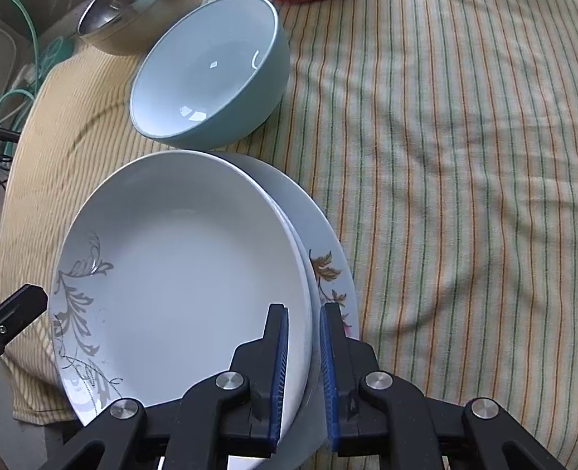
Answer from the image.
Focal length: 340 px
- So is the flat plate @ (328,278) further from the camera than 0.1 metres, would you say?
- Yes
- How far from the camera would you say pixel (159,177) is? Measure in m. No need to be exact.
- 0.17 metres
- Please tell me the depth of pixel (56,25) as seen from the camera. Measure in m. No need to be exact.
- 0.47 metres
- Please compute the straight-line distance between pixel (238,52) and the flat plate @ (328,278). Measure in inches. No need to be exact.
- 6 inches
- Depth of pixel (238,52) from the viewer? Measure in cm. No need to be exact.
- 20 centimetres
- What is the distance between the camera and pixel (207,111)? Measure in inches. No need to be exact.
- 8 inches
